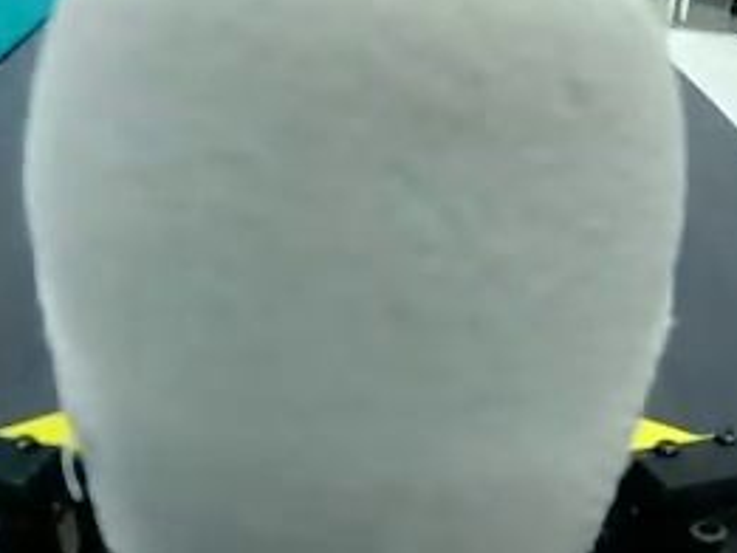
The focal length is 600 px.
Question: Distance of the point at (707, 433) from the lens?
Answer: ~13.3 cm

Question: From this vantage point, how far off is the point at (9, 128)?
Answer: ~24.1 cm

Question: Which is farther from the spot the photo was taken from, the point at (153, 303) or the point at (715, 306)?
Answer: the point at (715, 306)

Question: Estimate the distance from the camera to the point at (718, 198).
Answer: ~20.6 cm

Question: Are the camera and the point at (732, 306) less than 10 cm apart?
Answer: no

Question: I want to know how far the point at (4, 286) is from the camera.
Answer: ~16.7 cm

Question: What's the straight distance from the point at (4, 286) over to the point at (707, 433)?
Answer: ~21.1 cm

